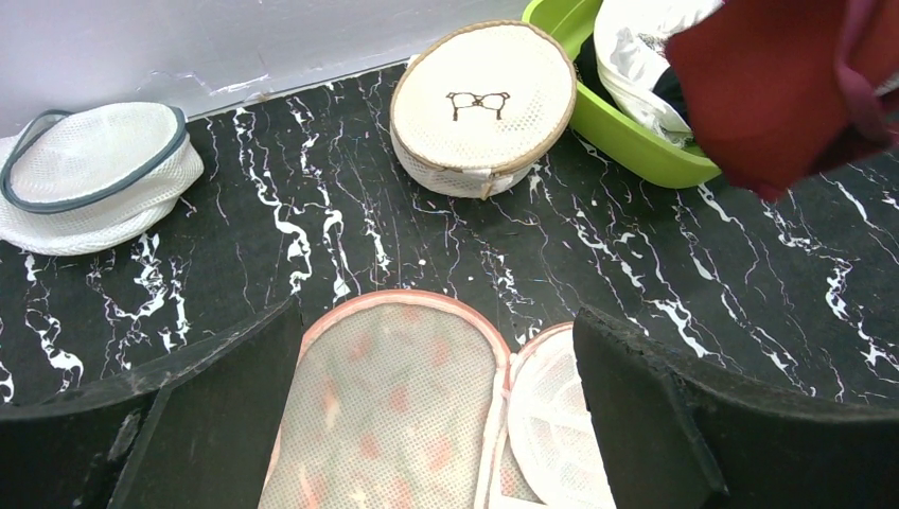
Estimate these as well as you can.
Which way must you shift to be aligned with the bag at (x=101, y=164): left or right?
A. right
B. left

B. left

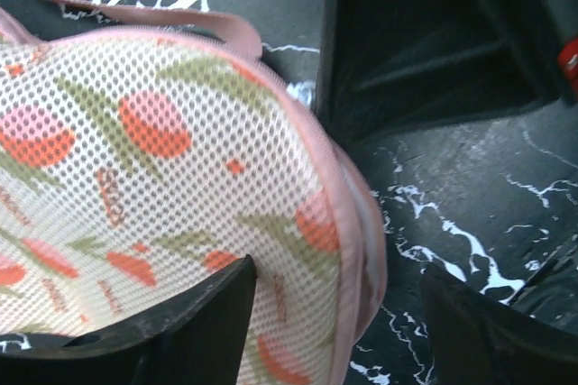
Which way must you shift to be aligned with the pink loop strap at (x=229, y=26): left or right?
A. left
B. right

A. left

